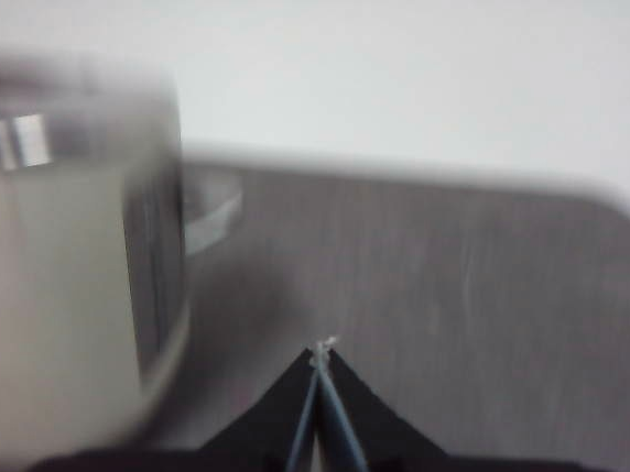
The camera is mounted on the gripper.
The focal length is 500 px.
With respect to the fingers, the toaster at (65,286) is located on the left.
In the pointing direction, the distance still to close between the jaws and the toaster at (65,286) is 59 mm.
